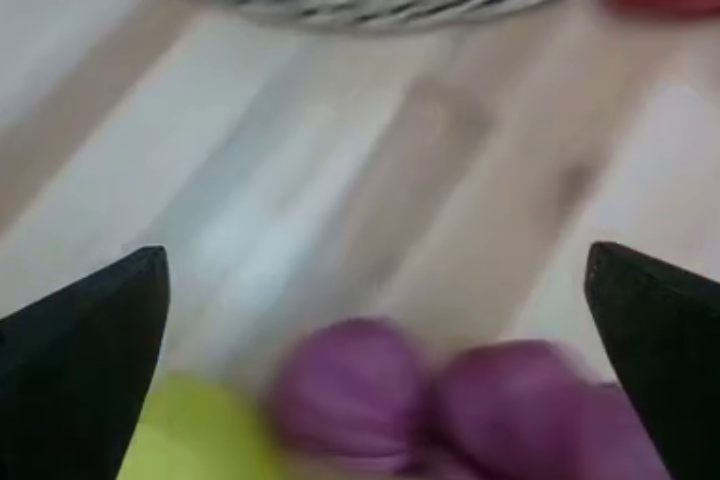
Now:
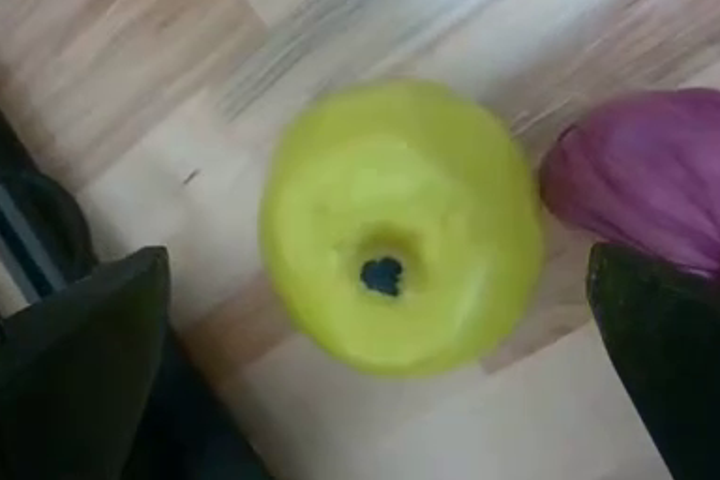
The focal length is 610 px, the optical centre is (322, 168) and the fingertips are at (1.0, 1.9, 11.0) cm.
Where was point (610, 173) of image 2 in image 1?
[307, 399]
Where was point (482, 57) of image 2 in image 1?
[214, 341]
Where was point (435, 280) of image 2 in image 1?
out of view
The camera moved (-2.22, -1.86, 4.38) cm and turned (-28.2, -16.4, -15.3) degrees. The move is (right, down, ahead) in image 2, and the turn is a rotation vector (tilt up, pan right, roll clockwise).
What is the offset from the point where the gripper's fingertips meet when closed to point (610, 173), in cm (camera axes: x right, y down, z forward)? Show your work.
In image 1: (307, 399)
Lens distortion: small
With the camera's turn undone = (307, 399) rotated by (28.2, 16.4, 15.3) degrees = (463, 103)
Parallax in x = 463 - 610 = -147 px
Pixels from centre = 463 - 322 = 141 px
Depth = (focal length * move right - pixels from centre * move ahead) / parallax = (610 * (-2.22) - 141 * 4.38) / (-147) = (-1354.2 - 617.58) / (-147) = -1971.78 / (-147) = 13.4 cm
Right of the camera = (x - centre x) * depth / focal length = (610 - 322) * 13.4 / 610 = 6.3 cm
Down from the camera = (y - centre y) * depth / focal length = (173 - 168) * 13.4 / 610 = 0.1 cm
Offset = (right, down, depth) - fingertips = (6.3, 0.1, 13.4) - (1.0, 1.9, 11.0) = (5.3, -1.8, 2.4) cm
Would the fingertips close on that exact spot? no
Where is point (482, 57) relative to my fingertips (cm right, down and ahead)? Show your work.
In image 1: (214, 341)
Lens distortion: small
With the camera's turn undone = (214, 341) rotated by (28.2, 16.4, 15.3) degrees = (391, 25)
Parallax in x = 391 - 482 = -91 px
Pixels from centre = 391 - 322 = 69 px
Depth = (focal length * move right - pixels from centre * move ahead) / parallax = (610 * (-2.22) - 69 * 4.38) / (-91) = (-1354.2 - 302.22) / (-91) = -1656.42 / (-91) = 18.2 cm
Right of the camera = (x - centre x) * depth / focal length = (482 - 322) * 18.2 / 610 = 4.8 cm
Down from the camera = (y - centre y) * depth / focal length = (57 - 168) * 18.2 / 610 = -3.3 cm
Offset = (right, down, depth) - fingertips = (4.8, -3.3, 18.2) - (1.0, 1.9, 11.0) = (3.8, -5.2, 7.2) cm
Would the fingertips close on that exact spot? no
